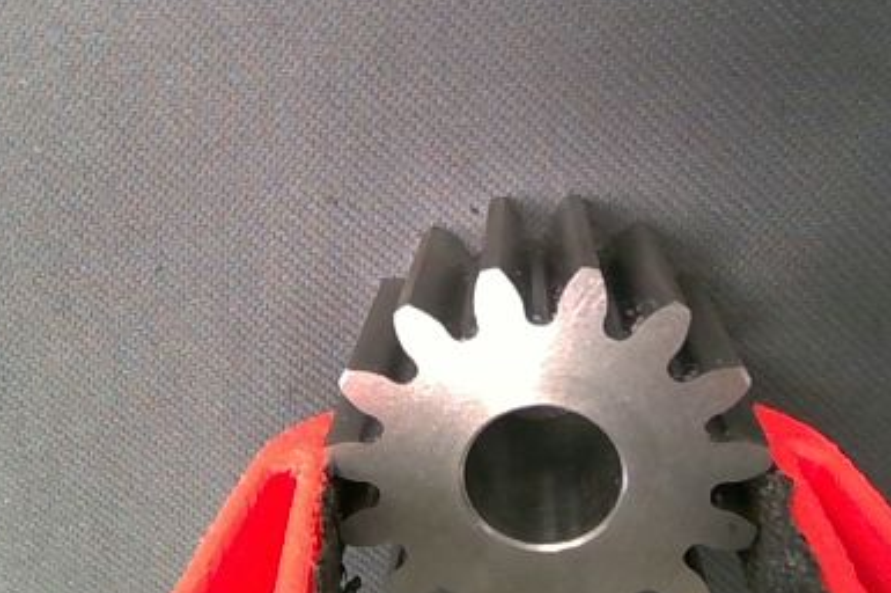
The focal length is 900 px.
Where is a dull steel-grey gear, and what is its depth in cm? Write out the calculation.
Pixel: (572, 452)
Edges: (396, 566), (705, 297)
Size in pixels = √((705 − 396)² + (566 − 297)²) = 410 px
True size ≈ 4.1 cm
Distance = focal length × true size ÷ size in pixels = 900 × 4.1 ÷ 410 = 9.0 cm
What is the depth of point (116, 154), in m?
0.103
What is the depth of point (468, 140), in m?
0.100
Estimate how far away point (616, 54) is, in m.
0.095
